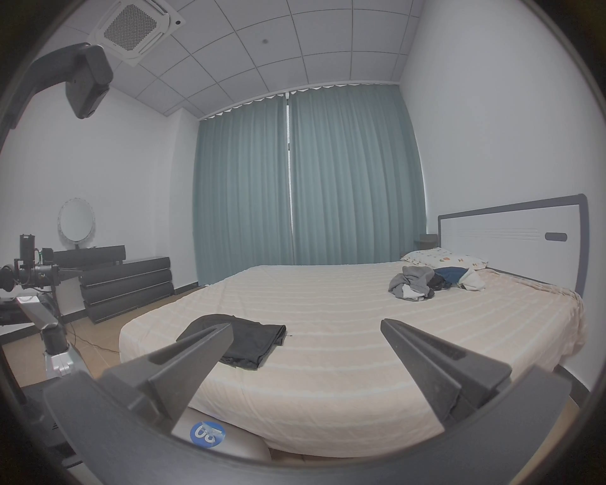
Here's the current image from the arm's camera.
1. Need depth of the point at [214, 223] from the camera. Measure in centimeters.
225 centimeters
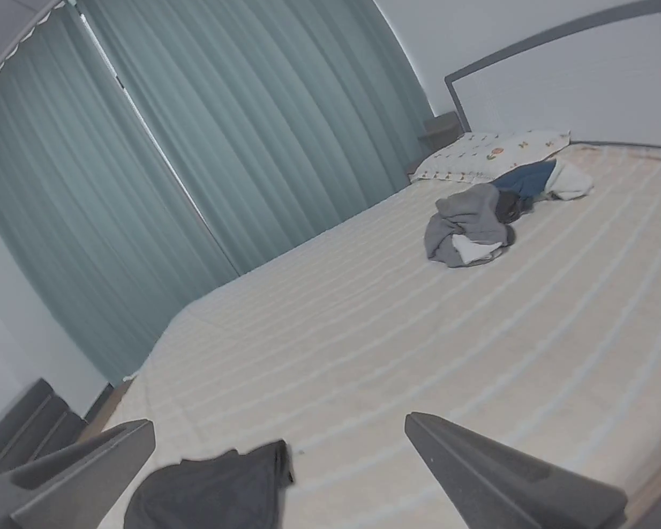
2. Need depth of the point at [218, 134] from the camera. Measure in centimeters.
154 centimeters
